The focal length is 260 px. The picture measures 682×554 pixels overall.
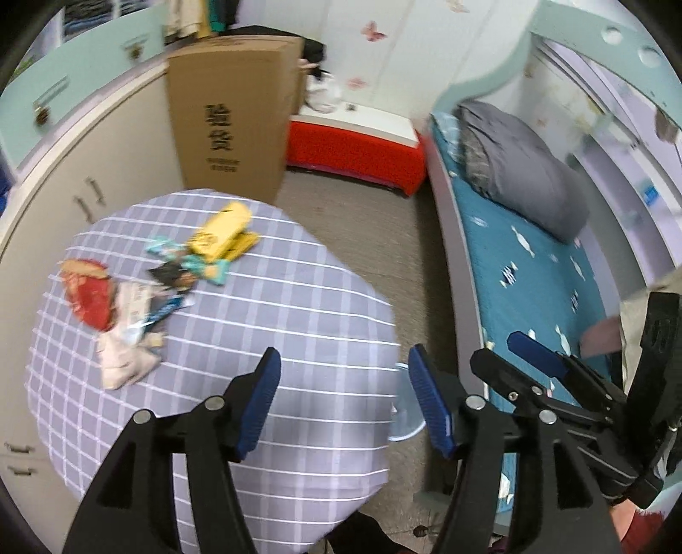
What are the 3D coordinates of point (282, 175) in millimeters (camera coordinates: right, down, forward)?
(-326, -584, 1290)

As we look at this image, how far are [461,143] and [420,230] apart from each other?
21.88 inches

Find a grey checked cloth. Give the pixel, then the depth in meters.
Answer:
(276, 324), 0.306 meters

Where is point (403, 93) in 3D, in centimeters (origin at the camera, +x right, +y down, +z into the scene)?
(35.4, -112.7, 121.1)

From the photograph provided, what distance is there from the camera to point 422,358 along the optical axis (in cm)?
10.4

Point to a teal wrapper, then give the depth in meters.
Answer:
[200, 264], 0.293 meters

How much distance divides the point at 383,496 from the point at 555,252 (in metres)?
1.427

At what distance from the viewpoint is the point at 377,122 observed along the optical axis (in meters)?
1.218

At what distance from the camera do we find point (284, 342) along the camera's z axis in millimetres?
298

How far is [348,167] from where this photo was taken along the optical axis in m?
1.345

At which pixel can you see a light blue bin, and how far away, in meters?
[407, 404], 0.837 meters

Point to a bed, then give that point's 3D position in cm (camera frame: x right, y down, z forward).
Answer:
(533, 273), at (81.3, -4.8, 90.5)

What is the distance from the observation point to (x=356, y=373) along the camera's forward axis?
0.298 m

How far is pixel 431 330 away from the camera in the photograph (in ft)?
3.785

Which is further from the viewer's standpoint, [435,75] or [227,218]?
[435,75]

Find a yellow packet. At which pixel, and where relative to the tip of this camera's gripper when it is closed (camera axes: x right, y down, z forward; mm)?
(221, 231), offset (-150, -101, 164)

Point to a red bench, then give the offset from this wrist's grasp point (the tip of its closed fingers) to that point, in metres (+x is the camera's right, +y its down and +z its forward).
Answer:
(358, 150), offset (0.078, -0.739, 1.111)

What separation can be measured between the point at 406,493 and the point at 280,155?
1.540 metres

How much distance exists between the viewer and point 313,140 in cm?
119.6

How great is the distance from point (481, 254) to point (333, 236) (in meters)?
0.705

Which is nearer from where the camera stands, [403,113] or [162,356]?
[162,356]

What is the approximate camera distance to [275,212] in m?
0.381

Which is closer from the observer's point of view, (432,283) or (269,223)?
(269,223)
